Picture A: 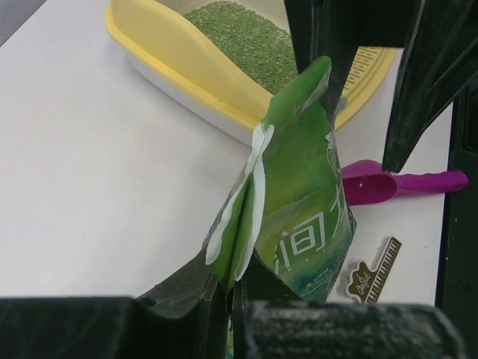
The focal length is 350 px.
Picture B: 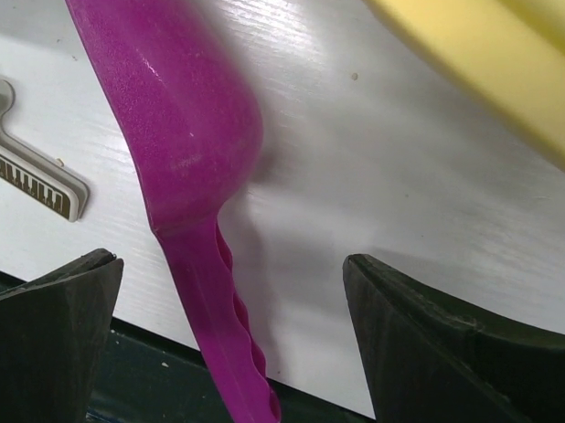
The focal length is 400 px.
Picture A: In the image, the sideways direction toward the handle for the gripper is right.
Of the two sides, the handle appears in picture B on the left.
